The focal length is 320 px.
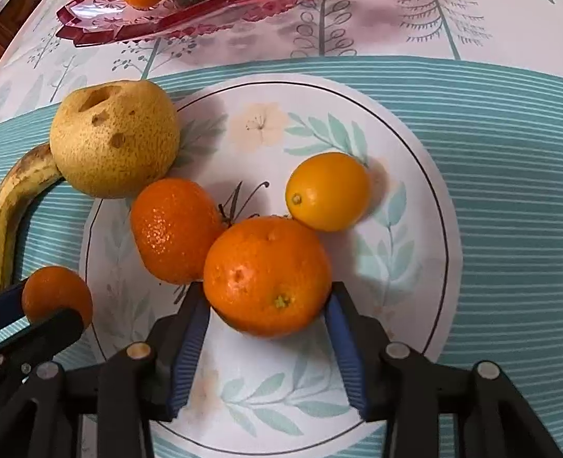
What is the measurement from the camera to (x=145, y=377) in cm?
7.1

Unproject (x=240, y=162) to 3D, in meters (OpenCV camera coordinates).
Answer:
(-0.021, -0.033, 0.157)

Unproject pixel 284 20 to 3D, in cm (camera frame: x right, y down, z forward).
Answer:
(0.4, -13.7, 17.7)

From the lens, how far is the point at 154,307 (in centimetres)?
14.8

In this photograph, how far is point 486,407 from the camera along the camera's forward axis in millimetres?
55

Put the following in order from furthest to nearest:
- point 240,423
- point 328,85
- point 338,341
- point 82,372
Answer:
point 328,85, point 240,423, point 338,341, point 82,372

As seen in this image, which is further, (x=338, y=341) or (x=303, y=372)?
(x=303, y=372)

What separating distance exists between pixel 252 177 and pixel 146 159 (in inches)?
2.04

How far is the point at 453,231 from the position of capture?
0.12m

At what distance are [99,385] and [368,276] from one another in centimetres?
10.6

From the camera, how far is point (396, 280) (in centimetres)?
12.5

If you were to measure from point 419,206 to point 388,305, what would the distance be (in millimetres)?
45

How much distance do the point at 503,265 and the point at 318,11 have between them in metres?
0.18

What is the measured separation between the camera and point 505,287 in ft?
0.37

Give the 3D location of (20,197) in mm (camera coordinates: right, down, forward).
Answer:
(-191, -19, 175)

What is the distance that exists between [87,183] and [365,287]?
0.440 ft

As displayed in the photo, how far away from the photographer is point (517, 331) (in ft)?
0.35

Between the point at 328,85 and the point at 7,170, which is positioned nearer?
the point at 328,85

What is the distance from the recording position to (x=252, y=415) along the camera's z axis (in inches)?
4.90

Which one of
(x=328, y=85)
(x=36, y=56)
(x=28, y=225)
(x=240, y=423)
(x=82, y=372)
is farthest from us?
(x=36, y=56)

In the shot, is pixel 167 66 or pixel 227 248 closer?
pixel 227 248

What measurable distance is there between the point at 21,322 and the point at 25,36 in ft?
1.65

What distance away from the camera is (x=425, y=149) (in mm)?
135
